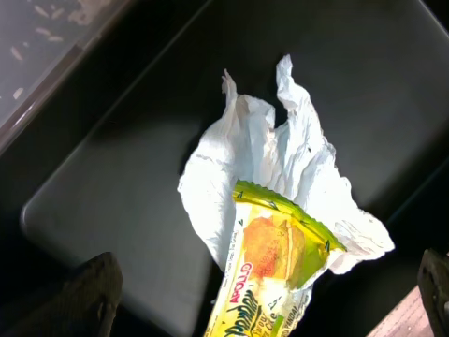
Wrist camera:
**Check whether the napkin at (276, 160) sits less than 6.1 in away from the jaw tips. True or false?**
true

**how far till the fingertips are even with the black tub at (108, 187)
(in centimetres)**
approximately 7.5 cm

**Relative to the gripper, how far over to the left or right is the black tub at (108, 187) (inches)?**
left by 3.4 in

